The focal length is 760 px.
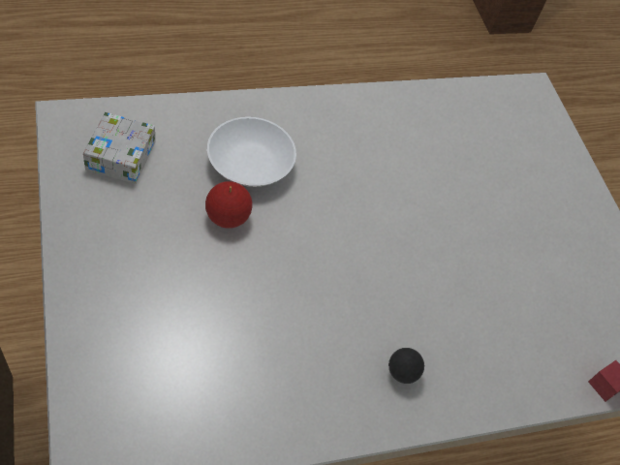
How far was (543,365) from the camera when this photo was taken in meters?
0.965

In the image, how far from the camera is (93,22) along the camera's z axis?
99.22 inches

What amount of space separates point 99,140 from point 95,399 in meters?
0.351

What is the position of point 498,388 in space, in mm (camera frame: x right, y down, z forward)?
(232, 193, 937)

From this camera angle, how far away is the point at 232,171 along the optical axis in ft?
3.483

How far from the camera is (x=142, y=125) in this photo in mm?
1042

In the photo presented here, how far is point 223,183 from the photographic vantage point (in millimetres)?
988

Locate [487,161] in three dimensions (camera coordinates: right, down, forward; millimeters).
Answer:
(268, -108, 1150)

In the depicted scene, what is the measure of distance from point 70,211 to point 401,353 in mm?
462

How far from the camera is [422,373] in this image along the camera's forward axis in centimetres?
90.6

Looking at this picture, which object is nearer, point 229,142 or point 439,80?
point 229,142

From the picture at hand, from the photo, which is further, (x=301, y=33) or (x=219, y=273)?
(x=301, y=33)

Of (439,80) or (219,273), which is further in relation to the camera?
(439,80)

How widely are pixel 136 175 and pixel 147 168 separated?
3.4cm

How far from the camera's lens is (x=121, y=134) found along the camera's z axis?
1028 mm

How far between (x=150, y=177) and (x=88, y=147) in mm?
90

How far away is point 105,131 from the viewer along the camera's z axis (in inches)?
40.44
